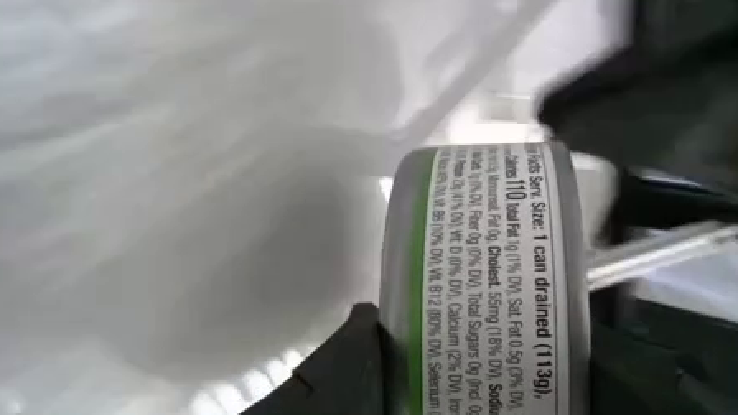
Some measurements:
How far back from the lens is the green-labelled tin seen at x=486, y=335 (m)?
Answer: 0.082 m.
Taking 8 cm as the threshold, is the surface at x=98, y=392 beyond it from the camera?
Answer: Yes.
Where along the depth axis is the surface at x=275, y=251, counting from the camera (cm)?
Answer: 13.2 cm from the camera.
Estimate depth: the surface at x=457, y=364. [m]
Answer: About 0.082 m from the camera.
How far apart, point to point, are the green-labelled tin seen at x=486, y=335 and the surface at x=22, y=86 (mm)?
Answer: Looks like 79 mm.
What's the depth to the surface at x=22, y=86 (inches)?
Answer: Close to 3.3 in.
